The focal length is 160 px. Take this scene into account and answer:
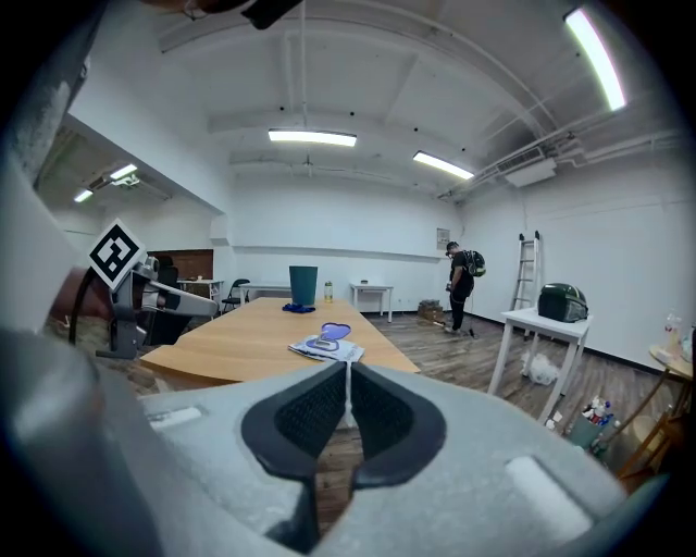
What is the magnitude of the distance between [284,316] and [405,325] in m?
2.573

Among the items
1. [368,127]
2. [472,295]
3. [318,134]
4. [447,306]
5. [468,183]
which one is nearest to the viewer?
[318,134]

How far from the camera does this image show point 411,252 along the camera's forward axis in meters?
3.657

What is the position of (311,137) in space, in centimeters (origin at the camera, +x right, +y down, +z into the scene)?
(-51.5, -191.3, 177.8)

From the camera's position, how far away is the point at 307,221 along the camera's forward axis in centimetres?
319.7

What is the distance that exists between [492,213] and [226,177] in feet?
18.822

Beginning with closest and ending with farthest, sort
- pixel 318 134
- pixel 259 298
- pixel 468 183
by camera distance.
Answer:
pixel 259 298, pixel 318 134, pixel 468 183

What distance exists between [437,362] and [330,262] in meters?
2.611

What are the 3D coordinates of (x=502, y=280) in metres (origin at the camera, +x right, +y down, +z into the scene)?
(3.179, 0.017, 2.673)

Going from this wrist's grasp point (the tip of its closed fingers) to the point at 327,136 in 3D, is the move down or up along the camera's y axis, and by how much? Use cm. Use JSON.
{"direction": "up", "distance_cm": 195.5}

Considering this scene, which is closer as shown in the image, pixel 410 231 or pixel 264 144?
pixel 264 144

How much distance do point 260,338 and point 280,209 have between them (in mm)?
3233

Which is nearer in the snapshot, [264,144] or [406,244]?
[264,144]

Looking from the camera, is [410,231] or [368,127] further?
[410,231]

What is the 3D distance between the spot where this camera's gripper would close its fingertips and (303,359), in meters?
0.387

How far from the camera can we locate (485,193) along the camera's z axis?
3.008m

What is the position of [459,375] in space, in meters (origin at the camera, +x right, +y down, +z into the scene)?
(1.102, 0.971, 1.328)

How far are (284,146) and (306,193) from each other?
1016 millimetres

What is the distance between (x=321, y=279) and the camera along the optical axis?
11.078 ft

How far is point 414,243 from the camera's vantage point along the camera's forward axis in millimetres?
3658

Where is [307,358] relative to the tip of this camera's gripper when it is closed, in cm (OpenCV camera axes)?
(-11.5, 17.4, 33.0)

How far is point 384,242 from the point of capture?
11.560 ft

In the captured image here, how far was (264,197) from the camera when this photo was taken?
3000mm

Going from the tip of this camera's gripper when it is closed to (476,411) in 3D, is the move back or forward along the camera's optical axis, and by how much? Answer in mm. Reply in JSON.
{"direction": "back", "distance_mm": 63}

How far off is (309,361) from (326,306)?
0.751 metres

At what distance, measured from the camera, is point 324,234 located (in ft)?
10.767

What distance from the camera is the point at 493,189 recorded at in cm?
278.0
